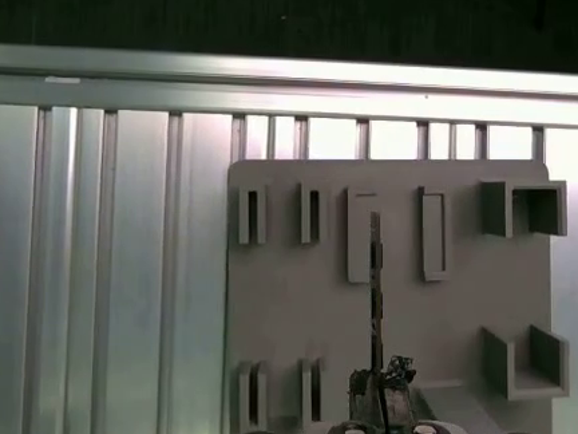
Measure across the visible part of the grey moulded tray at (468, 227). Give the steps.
Actual size ≈ 20.6 cm
Opposite edges: (228, 300), (550, 300)
Apparent size = 550 - 228 = 322 px
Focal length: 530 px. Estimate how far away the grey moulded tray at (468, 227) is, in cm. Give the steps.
Depth = focal length × actual size / apparent size = 530 × 20.6 / 322 = 33.9 cm
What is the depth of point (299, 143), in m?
0.34
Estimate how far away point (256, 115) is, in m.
0.34
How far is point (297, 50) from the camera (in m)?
1.11
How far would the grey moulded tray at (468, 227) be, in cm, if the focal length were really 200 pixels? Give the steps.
Depth = focal length × actual size / apparent size = 200 × 20.6 / 322 = 12.8 cm
